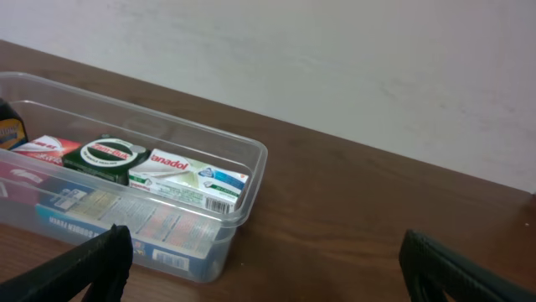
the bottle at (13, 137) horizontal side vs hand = left
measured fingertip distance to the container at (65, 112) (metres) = 0.345
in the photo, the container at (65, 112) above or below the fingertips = above
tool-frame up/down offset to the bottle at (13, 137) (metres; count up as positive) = -0.039
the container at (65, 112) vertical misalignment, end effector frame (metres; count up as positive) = -0.024
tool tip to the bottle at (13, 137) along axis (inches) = 7.9
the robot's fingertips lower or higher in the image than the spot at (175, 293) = higher
